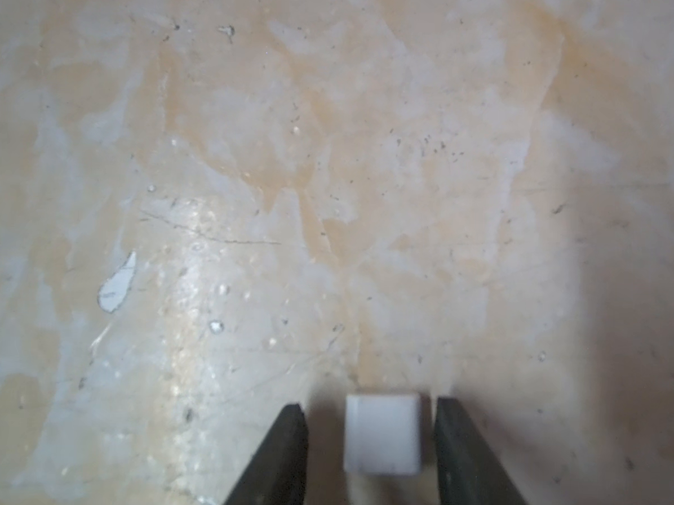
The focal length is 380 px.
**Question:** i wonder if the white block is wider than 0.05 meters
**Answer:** No

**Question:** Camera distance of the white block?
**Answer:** 0.093 meters

